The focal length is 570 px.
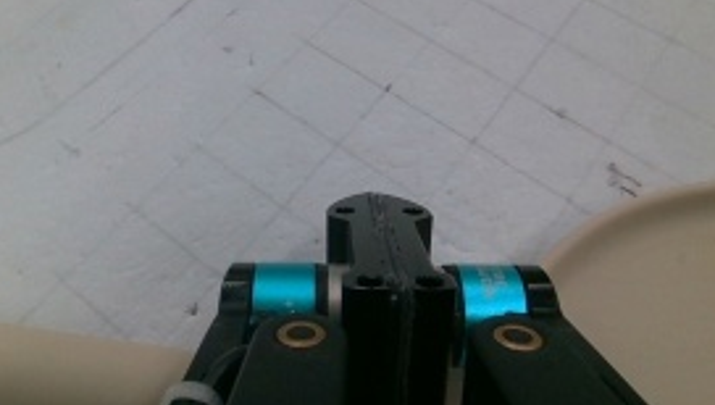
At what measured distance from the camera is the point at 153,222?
0.377 feet

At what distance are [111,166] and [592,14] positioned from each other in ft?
0.41

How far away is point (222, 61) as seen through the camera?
0.14 meters

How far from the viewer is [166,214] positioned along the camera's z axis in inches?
4.56

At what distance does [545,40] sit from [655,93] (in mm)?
29

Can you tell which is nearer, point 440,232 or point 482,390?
point 482,390

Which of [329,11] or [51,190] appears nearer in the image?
[51,190]

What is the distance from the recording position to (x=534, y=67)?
142 millimetres

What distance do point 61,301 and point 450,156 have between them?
0.09 meters

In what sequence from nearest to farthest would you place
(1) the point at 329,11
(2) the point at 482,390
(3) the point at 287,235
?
(2) the point at 482,390
(3) the point at 287,235
(1) the point at 329,11

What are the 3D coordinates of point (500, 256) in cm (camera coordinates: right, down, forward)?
(2.9, 1.1, 11.8)

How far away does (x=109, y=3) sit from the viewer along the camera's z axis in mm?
142

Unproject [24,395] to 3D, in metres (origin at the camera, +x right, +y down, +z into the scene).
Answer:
(-0.048, 0.028, 0.078)

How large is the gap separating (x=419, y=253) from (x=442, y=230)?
0.04 m

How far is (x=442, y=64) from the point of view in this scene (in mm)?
141

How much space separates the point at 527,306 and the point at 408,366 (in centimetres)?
1.8

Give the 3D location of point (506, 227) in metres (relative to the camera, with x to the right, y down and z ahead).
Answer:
(0.031, 0.005, 0.121)

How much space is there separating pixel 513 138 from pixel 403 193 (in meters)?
0.03

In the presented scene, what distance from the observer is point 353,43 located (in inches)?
5.58

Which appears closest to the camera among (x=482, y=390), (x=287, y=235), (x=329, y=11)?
(x=482, y=390)

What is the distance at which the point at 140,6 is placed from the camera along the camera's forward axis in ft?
0.47

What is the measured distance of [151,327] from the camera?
105 mm
